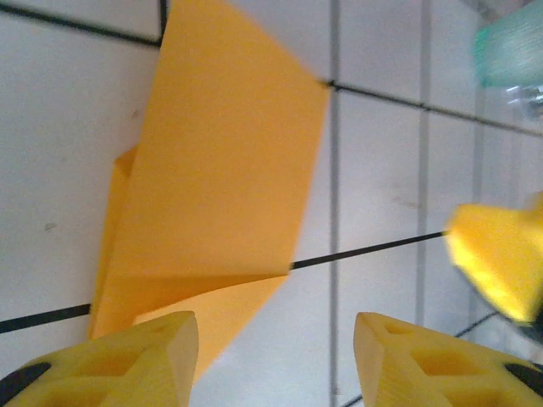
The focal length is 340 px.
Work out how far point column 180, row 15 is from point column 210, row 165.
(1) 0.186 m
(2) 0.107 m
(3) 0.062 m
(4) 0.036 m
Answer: 3
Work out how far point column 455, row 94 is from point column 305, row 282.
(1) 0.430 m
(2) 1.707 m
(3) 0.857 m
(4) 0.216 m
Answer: 4
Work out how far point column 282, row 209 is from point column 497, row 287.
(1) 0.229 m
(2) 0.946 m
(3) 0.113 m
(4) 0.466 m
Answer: 3
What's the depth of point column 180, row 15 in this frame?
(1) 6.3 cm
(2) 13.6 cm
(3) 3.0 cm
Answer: 2
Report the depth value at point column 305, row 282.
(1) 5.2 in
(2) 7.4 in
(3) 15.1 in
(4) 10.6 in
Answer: 2
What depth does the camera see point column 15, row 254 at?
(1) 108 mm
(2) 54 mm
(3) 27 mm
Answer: 1
